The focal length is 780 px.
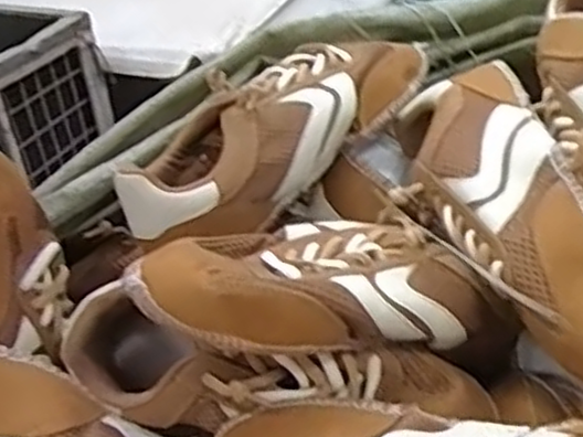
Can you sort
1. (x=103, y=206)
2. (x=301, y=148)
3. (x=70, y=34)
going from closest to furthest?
(x=301, y=148)
(x=103, y=206)
(x=70, y=34)

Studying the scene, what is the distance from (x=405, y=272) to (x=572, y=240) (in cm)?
8.1

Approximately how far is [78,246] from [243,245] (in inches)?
6.10

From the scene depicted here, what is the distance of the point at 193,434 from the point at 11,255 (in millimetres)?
130

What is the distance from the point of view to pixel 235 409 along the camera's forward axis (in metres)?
0.381

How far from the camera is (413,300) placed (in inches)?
14.82

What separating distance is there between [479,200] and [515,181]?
21mm

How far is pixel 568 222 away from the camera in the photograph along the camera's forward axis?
14.38 inches

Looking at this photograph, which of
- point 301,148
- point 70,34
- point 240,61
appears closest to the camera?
point 301,148

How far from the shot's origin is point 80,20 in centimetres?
162.8

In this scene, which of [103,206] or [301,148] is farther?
[103,206]

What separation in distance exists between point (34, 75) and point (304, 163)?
1.217 metres

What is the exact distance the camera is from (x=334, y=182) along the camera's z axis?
49.4 centimetres

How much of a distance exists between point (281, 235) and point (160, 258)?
7.1cm

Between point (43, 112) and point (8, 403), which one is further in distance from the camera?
point (43, 112)

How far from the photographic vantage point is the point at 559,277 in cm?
35.9

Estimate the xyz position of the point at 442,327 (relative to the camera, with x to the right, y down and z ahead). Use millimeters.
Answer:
(75, 54, 386)

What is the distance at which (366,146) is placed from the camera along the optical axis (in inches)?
20.31

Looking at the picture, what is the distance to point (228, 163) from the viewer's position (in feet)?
1.461

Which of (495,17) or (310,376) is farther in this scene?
(495,17)

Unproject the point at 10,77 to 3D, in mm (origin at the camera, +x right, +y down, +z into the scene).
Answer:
(-525, -263, 1494)

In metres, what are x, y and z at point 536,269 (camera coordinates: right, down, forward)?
(0.115, 0.024, 0.364)

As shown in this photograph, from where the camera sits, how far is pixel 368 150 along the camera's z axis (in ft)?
1.683
